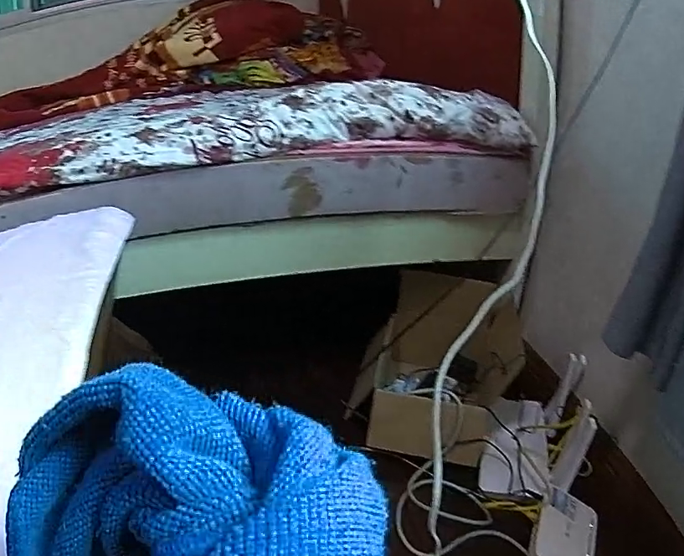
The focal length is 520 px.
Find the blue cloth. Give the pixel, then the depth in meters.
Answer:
[212, 512], 0.080 meters

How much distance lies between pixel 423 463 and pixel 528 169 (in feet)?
1.842

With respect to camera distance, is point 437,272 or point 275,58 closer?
point 437,272

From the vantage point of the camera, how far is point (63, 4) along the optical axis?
173.3 cm

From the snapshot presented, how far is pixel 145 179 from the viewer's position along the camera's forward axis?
0.699 meters

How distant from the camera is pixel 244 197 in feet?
2.507

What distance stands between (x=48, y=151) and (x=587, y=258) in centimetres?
90.6

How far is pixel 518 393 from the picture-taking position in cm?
97.0

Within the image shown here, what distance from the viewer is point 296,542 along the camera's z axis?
2.97 inches

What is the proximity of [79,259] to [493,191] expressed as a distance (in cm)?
69.4

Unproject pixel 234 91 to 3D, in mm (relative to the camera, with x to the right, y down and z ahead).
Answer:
(-270, -529, 1351)

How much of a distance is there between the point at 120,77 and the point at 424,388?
1.321 meters

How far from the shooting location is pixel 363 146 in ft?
2.675

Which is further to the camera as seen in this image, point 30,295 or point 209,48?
point 209,48

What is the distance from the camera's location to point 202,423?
92mm

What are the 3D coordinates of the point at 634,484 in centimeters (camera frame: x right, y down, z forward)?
(51.0, 30.2, 72.1)

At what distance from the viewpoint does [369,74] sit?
1.439m
